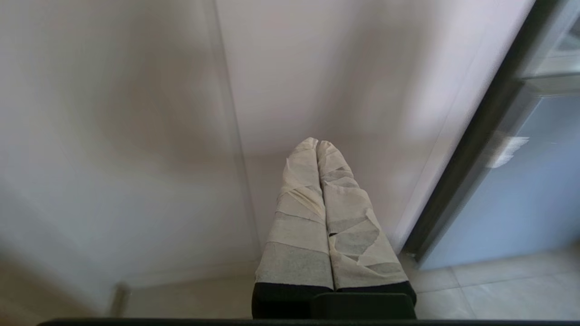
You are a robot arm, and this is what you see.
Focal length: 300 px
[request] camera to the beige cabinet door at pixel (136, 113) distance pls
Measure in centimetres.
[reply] The depth is 53.6 centimetres.
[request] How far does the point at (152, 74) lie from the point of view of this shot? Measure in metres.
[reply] Estimated at 0.489 metres.
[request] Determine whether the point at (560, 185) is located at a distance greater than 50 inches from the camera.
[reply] no
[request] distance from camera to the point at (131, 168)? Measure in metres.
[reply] Somewhere near 0.629 metres.
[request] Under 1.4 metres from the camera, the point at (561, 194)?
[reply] yes
